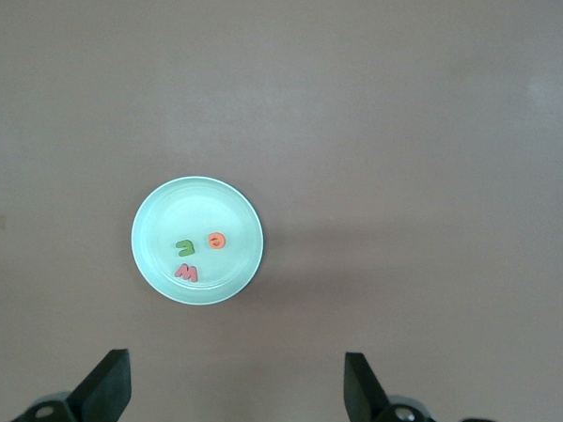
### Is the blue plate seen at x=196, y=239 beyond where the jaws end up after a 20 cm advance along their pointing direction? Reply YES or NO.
YES.

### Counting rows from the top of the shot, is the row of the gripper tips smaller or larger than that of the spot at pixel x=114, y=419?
Smaller.

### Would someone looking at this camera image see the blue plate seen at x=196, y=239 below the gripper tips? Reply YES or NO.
NO.

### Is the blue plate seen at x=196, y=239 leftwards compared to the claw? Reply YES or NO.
YES.

